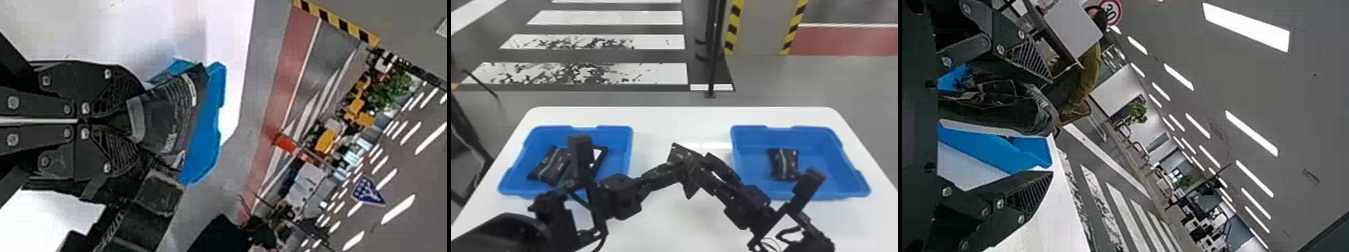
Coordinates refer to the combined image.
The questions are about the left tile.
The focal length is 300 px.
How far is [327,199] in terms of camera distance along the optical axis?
323.49 inches

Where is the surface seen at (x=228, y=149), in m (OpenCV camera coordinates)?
(0.069, 0.264, 3.485)

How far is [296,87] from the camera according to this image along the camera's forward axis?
4246mm

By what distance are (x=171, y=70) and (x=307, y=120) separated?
20.542 ft

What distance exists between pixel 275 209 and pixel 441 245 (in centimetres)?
457.1

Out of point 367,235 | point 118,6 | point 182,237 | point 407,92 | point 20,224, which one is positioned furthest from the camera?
point 407,92

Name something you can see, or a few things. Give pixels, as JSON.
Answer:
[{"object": "black pouch", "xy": [171, 116]}]

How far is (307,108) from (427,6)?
382.3 centimetres

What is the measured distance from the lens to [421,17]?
78.57 inches

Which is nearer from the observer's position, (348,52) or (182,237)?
(182,237)

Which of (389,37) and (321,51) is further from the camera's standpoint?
(321,51)

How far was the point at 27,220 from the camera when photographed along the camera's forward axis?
1.412 feet

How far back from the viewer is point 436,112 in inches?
266.05

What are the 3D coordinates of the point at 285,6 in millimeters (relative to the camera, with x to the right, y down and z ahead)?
(528, -1025, 2541)

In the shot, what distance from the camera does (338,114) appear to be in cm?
946.8

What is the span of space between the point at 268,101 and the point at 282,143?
155.0 centimetres

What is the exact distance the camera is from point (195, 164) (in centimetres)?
65.4

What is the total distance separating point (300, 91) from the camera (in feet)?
14.967
